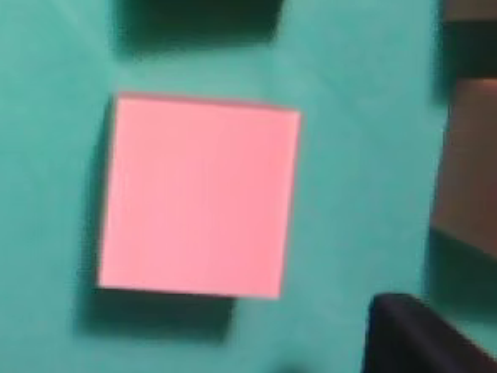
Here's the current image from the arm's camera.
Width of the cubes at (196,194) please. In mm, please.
31 millimetres

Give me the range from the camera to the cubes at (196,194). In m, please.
0.137 metres

